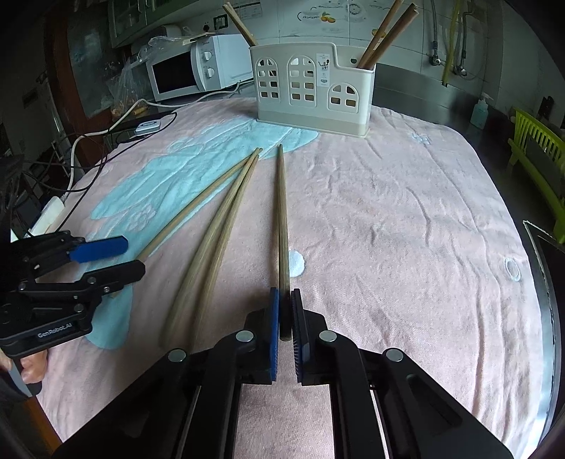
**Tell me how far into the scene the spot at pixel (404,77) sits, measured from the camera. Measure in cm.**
64 cm

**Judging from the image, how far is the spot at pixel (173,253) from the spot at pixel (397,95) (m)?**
1.02 m

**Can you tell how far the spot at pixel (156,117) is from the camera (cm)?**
65 cm

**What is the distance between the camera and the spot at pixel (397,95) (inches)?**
27 in

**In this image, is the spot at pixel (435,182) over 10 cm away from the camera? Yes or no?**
yes

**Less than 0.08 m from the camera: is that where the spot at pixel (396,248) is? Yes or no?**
no

